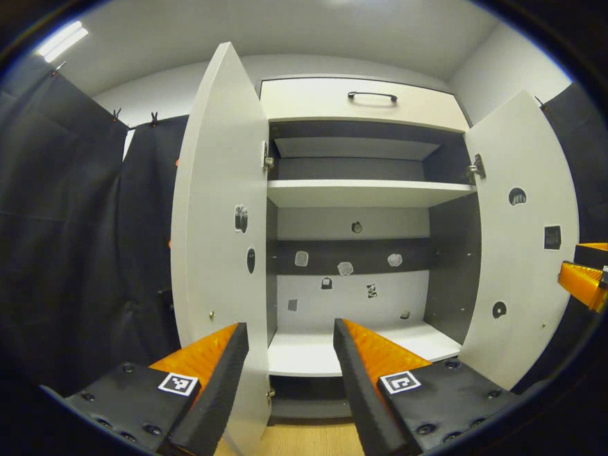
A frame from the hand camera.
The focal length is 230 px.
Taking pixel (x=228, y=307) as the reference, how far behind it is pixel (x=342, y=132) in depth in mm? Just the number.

120

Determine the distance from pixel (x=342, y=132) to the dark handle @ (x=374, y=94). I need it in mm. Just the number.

69

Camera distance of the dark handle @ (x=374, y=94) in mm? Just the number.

204

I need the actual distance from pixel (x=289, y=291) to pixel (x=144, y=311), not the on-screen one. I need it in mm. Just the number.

676

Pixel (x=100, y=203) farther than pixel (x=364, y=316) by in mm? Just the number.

205

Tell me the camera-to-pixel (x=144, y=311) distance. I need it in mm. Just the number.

619

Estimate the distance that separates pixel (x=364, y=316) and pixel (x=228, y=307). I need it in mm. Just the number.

296

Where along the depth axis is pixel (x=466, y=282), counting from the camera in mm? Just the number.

217

